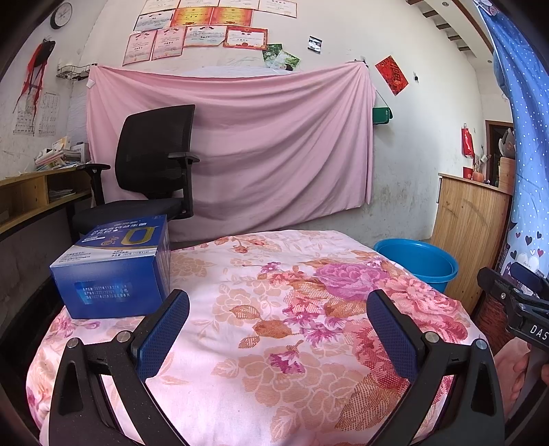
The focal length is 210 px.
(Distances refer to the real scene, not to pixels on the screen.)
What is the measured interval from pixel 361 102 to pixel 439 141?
4.053 ft

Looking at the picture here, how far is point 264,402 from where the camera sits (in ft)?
0.345

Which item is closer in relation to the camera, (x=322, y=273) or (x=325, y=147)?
(x=322, y=273)

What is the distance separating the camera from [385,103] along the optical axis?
1.298 m

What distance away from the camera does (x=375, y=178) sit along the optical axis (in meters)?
1.481

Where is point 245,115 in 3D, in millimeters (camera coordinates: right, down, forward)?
(-171, -650, 1048)

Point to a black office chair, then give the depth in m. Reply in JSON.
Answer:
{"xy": [154, 165], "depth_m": 0.874}

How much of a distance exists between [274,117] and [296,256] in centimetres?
100.3

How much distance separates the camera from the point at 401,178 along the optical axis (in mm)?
1565

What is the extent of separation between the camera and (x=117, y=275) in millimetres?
168

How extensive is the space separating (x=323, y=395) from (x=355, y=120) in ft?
4.905

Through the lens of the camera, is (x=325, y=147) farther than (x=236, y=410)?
Yes

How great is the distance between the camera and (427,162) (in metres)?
1.616

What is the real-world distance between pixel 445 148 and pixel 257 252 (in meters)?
2.517

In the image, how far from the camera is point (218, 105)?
0.968 metres

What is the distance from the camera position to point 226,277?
284 mm

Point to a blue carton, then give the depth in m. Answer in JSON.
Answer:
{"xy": [113, 268], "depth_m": 0.165}

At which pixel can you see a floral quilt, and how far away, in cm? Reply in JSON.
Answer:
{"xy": [275, 343], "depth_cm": 16.7}

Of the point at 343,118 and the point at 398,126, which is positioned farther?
the point at 398,126

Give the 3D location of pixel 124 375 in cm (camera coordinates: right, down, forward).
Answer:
(-4.7, 4.5, 4.0)

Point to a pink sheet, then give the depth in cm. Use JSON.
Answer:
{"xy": [240, 144], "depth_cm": 108.9}
